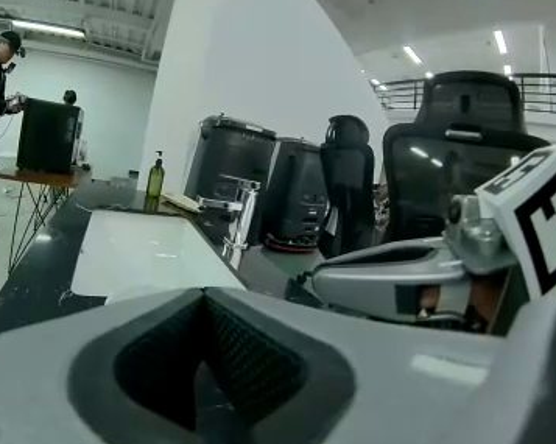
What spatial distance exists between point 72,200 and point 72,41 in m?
4.61

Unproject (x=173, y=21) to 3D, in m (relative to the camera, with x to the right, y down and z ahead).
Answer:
(-0.571, -1.244, 1.021)

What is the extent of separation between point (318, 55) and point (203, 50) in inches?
80.86

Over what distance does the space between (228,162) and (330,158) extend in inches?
27.51

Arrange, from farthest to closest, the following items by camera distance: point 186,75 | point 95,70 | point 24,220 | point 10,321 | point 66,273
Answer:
point 95,70 → point 24,220 → point 186,75 → point 66,273 → point 10,321

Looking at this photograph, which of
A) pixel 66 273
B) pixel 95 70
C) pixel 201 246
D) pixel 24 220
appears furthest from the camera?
pixel 95 70

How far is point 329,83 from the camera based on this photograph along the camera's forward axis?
281.6 centimetres

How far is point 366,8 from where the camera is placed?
3.44m

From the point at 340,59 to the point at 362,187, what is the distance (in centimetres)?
277.5

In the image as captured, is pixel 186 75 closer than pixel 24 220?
Yes

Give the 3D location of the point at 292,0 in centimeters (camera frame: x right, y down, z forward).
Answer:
(36.1, -256.7, 213.1)

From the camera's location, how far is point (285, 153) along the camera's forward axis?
2.18m

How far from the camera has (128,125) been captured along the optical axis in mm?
3493

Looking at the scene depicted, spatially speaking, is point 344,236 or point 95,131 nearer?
point 344,236

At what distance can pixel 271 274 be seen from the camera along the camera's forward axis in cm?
52.2

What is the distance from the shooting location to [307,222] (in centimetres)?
237.8

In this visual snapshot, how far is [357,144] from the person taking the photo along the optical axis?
45.75 inches

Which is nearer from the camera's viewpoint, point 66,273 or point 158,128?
point 66,273

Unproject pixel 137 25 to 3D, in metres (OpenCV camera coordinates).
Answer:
(-1.847, -2.821, 2.210)

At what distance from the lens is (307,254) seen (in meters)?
2.40

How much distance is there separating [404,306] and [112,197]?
831 millimetres

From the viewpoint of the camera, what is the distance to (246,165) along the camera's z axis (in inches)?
66.53

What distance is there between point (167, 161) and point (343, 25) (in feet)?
16.29
